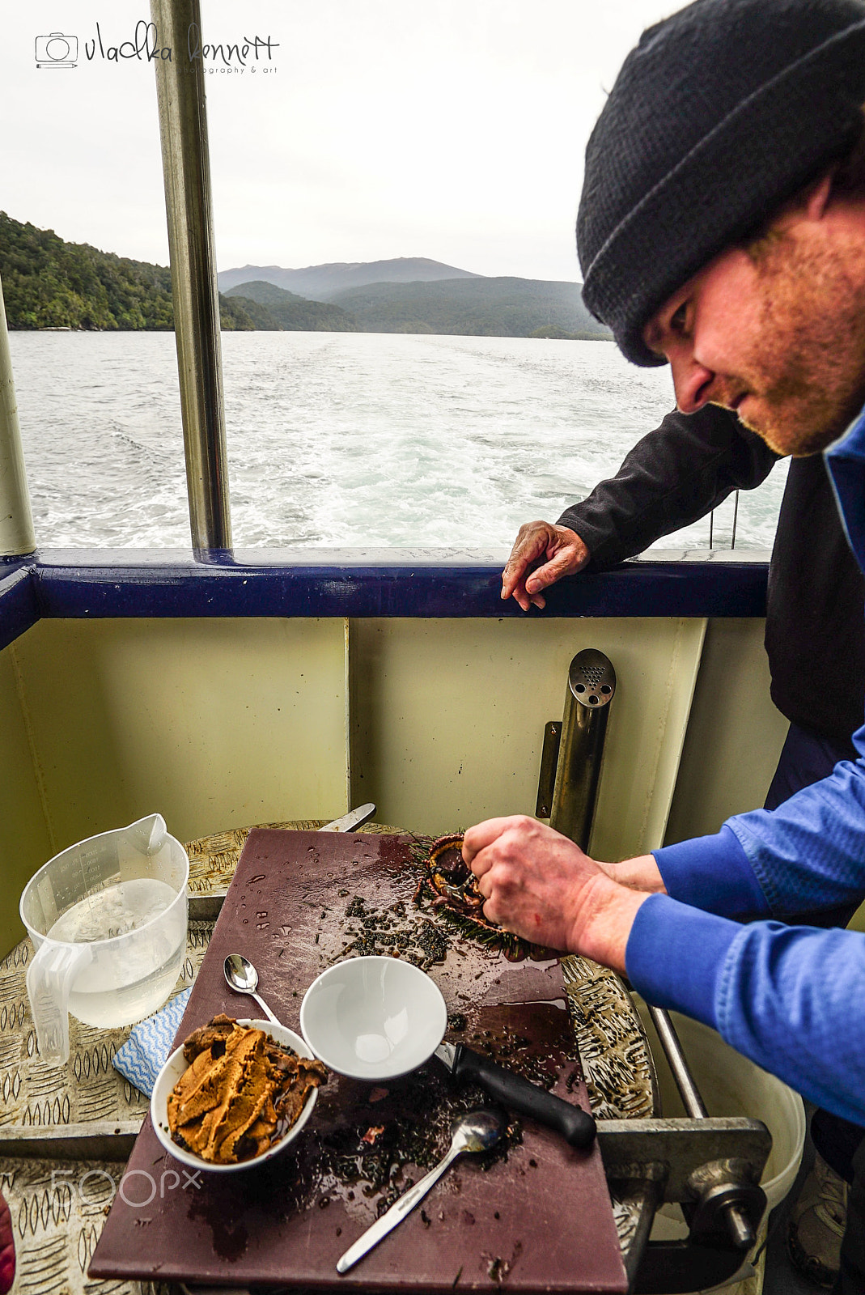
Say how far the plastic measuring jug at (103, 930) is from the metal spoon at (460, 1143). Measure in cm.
They're about 37.6 cm apart.
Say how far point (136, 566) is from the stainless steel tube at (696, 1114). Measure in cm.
They're about 85.5 cm apart.
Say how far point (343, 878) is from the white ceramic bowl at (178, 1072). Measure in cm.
They're about 23.8 cm apart.
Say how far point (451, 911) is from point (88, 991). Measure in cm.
They're about 30.9 cm apart.
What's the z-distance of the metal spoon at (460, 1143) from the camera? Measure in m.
The depth is 0.554 m.
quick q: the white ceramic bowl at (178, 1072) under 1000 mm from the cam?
yes
